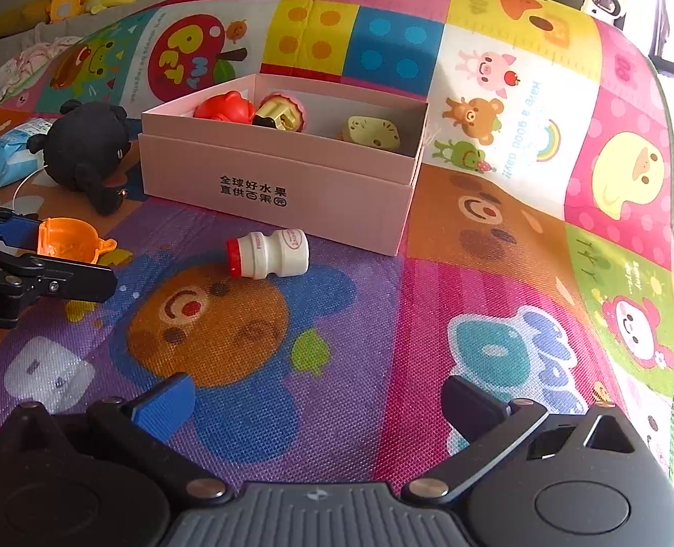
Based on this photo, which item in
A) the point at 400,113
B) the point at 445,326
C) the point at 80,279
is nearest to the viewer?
the point at 80,279

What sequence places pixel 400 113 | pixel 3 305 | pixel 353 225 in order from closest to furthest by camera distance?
1. pixel 3 305
2. pixel 353 225
3. pixel 400 113

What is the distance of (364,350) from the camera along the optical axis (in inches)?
7.06

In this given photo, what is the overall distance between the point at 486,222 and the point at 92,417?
0.299 metres

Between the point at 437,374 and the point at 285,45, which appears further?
the point at 285,45

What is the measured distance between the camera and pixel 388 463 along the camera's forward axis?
132 millimetres

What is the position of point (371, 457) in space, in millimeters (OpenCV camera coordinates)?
(14, 71, 134)

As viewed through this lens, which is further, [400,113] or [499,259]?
[400,113]

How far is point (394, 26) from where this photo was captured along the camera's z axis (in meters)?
0.360

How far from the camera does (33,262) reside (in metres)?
0.117

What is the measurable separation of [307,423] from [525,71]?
16.65 inches

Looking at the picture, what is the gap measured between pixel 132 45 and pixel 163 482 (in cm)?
56.5

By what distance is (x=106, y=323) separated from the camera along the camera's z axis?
0.166 m

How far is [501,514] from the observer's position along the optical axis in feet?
0.146

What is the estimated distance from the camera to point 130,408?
0.285 feet

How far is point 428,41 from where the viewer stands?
0.357 m

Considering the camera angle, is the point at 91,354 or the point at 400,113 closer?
the point at 91,354

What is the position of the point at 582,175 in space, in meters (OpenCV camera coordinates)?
(0.305, -0.123, 0.385)

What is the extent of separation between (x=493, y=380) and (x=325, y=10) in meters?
0.423

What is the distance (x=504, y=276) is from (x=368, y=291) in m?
0.099

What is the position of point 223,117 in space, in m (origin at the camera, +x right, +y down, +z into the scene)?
(-0.088, -0.124, 0.270)

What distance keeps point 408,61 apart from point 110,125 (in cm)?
31.3

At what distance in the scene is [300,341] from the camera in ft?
0.587
